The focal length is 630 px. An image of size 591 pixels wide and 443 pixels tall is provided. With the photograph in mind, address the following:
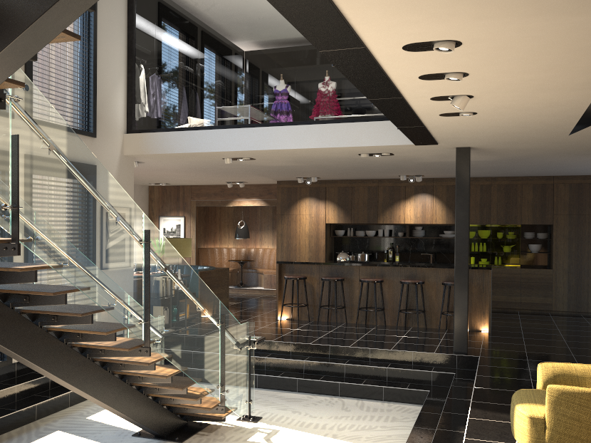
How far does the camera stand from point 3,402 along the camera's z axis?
266 inches

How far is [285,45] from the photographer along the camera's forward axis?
110 feet

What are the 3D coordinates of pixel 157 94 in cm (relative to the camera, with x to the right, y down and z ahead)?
(-700, -642, 3183)

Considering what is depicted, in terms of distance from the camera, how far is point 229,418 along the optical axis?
23.2 feet

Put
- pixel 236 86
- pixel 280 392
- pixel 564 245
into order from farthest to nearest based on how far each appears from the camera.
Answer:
pixel 236 86 > pixel 564 245 > pixel 280 392

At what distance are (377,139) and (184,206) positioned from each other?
870cm

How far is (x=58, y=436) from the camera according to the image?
6.34 m

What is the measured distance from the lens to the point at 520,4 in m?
3.11

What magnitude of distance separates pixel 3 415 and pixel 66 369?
2.11m

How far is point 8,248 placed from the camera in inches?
143

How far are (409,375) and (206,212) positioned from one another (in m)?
9.44

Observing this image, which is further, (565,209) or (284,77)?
(284,77)

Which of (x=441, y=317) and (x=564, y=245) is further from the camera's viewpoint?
(x=564, y=245)

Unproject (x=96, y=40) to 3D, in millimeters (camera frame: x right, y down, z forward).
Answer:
(-2774, -2525, 8762)

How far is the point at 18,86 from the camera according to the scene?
2642mm

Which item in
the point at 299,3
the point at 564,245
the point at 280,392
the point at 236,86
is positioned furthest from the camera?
the point at 236,86

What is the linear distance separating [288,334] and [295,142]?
2.95 meters

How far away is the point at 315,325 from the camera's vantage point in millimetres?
10470

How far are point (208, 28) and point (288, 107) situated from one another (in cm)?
595

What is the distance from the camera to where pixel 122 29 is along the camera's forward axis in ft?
31.0

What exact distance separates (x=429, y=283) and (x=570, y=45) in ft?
22.8

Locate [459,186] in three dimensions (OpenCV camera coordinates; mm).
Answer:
(2143, -450, 8359)

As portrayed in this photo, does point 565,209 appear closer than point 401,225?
Yes
